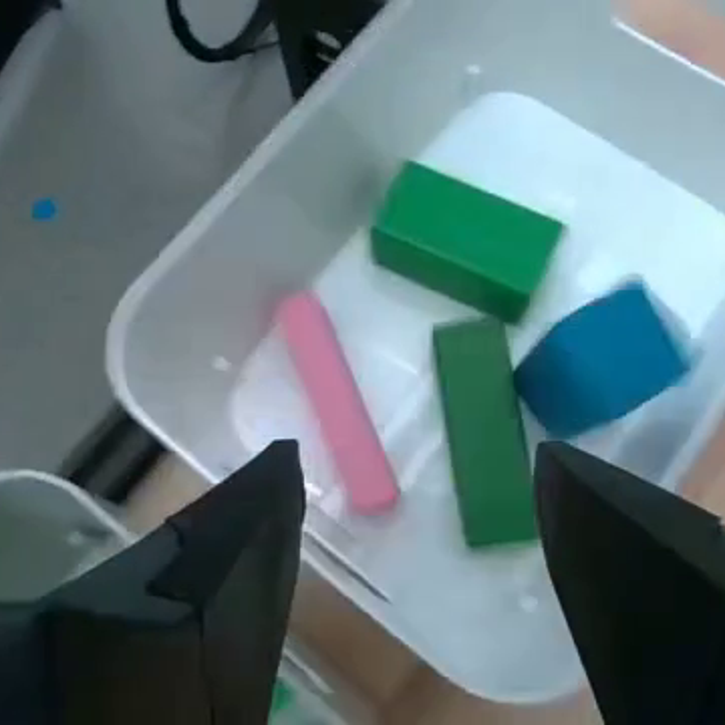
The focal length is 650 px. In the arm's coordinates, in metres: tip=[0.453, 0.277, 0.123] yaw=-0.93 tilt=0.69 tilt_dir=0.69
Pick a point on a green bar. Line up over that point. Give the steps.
Green bar: at (478, 436)
Going straight down, the gripper lands at: (404, 539)
Gap right in the image ≈ 0.024 m
Gap up in the image ≈ 0.031 m
Image right, in the arm's axes = (cos(yaw), sin(yaw)) = (cos(-0.93), sin(-0.93)) = (0.598, -0.802)
Image up, in the arm's axes = (-sin(yaw), cos(yaw)) = (0.802, 0.598)
Move = gap right × image right + gap up × image up = 0.024 × (0.598, -0.802) + 0.031 × (0.802, 0.598) = (0.039, -0.001) m
New position = tip + move = (0.453, 0.277) + (0.039, -0.001) = (0.492, 0.276) m
Distance to move = √(0.039² + (-0.001)²) = 0.039 m
Lined up before the move (within 0.02 m)? 0.039 ≥ 0.02, so no
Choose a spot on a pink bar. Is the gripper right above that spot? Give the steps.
Pink bar: at (335, 403)
Going straight down, the gripper lands at: (404, 539)
Gap right in the image ≈ -0.022 m
Gap up in the image ≈ 0.041 m
Image right, in the arm's axes = (cos(yaw), sin(yaw)) = (cos(-0.93), sin(-0.93)) = (0.598, -0.802)
Image up, in the arm's axes = (-sin(yaw), cos(yaw)) = (0.802, 0.598)
Move = gap right × image right + gap up × image up = -0.022 × (0.598, -0.802) + 0.041 × (0.802, 0.598) = (0.020, 0.042) m
New position = tip + move = (0.453, 0.277) + (0.020, 0.042) = (0.473, 0.319) m
Distance to move = √(0.020² + 0.042²) = 0.047 m
Lined up (within 0.02 m)? 0.047 ≥ 0.02, so no
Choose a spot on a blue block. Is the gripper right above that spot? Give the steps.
Blue block: at (605, 361)
Going straight down, the gripper lands at: (404, 539)
Gap right in the image ≈ 0.053 m
Gap up in the image ≈ 0.041 m
Image right, in the arm's axes = (cos(yaw), sin(yaw)) = (cos(-0.93), sin(-0.93)) = (0.598, -0.802)
Image up, in the arm's axes = (-sin(yaw), cos(yaw)) = (0.802, 0.598)
Move = gap right × image right + gap up × image up = 0.053 × (0.598, -0.802) + 0.041 × (0.802, 0.598) = (0.065, -0.018) m
New position = tip + move = (0.453, 0.277) + (0.065, -0.018) = (0.518, 0.259) m
Distance to move = √(0.065² + (-0.018)²) = 0.067 m
Lined up (within 0.02 m)? 0.067 ≥ 0.02, so no
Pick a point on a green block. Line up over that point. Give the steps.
Green block: at (466, 238)
Going straight down, the gripper lands at: (404, 539)
Gap right in the image ≈ 0.022 m
Gap up in the image ≈ 0.092 m
Image right, in the arm's axes = (cos(yaw), sin(yaw)) = (cos(-0.93), sin(-0.93)) = (0.598, -0.802)
Image up, in the arm's axes = (-sin(yaw), cos(yaw)) = (0.802, 0.598)
Move = gap right × image right + gap up × image up = 0.022 × (0.598, -0.802) + 0.092 × (0.802, 0.598) = (0.087, 0.037) m
New position = tip + move = (0.453, 0.277) + (0.087, 0.037) = (0.540, 0.314) m
Distance to move = √(0.087² + 0.037²) = 0.095 m
Lined up before the move (within 0.02 m)? 0.095 ≥ 0.02, so no
